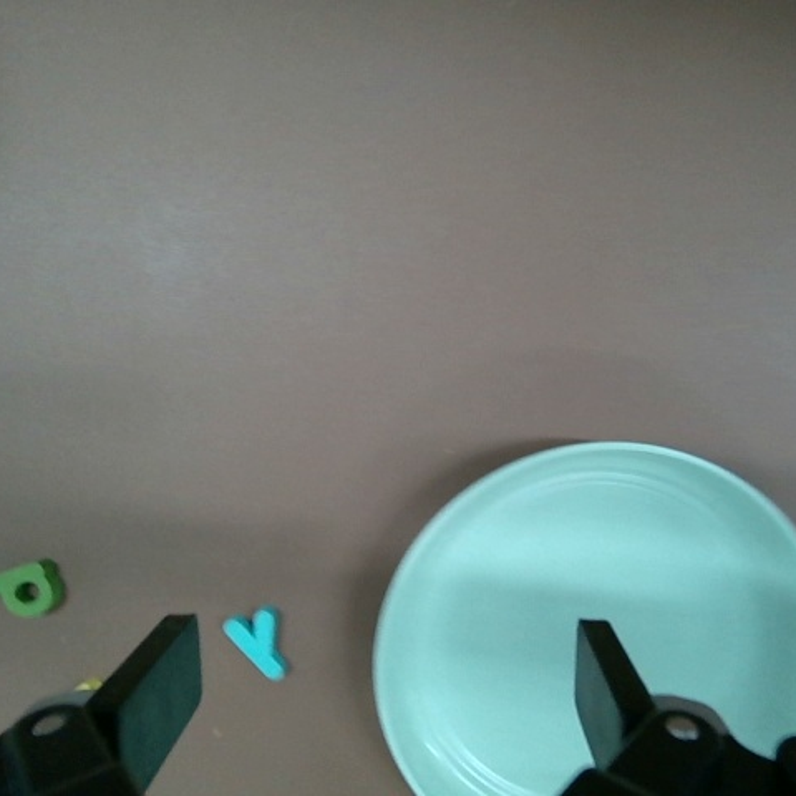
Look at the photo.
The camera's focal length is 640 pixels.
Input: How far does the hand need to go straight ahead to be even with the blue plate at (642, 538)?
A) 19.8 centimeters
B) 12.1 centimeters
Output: B) 12.1 centimeters
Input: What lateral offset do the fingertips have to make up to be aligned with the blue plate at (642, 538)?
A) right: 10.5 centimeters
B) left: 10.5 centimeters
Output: A) right: 10.5 centimeters
